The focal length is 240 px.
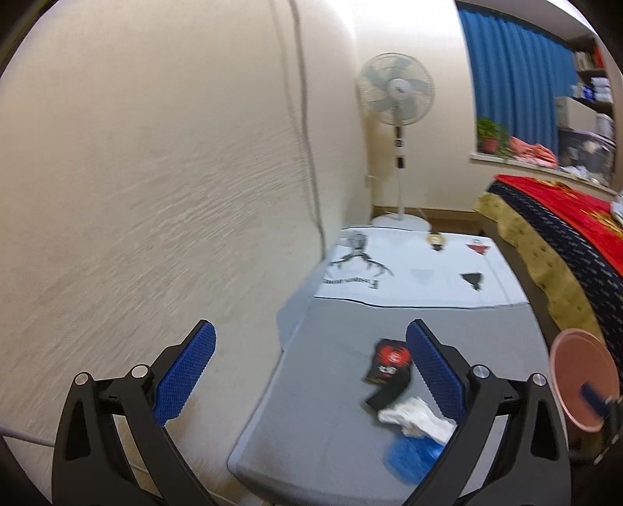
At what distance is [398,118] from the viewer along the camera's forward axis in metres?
1.16

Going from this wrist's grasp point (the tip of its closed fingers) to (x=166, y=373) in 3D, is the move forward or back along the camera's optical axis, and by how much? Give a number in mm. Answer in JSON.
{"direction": "back", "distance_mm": 65}

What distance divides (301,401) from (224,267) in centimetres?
21.3

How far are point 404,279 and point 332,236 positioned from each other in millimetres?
224

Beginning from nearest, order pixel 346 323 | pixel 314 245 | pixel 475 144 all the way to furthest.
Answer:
1. pixel 346 323
2. pixel 314 245
3. pixel 475 144

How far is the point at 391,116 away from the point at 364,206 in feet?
1.86

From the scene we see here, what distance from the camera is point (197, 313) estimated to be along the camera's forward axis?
0.627 feet

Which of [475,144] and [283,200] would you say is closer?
[283,200]

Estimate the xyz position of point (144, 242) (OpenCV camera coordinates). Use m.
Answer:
(-0.117, -0.008, 0.137)

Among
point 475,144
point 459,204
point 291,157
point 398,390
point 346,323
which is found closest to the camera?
point 398,390

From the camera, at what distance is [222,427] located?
20.8cm

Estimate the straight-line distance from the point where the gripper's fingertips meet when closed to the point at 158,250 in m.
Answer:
0.12

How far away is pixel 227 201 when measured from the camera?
0.744ft

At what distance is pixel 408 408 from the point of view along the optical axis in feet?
0.77

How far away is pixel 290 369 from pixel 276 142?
33.7cm

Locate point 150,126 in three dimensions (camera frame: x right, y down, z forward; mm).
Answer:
(-117, -92, 125)

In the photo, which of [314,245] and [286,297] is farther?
[314,245]

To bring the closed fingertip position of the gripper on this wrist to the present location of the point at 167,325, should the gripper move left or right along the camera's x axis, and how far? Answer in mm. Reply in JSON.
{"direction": "left", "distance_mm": 113}

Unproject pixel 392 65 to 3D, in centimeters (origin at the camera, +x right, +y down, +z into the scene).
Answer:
(42.4, -99.9, 93.2)

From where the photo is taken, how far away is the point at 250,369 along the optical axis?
0.901 ft

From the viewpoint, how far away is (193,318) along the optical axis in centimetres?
18.6

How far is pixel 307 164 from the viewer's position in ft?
1.41

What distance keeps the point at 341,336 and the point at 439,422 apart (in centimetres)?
22.0

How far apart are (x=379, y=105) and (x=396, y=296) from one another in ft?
3.70

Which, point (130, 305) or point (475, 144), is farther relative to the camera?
point (475, 144)

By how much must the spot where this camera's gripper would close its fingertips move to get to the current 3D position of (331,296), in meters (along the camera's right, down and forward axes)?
(0.038, 0.052, 0.358)

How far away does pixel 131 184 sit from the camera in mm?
121
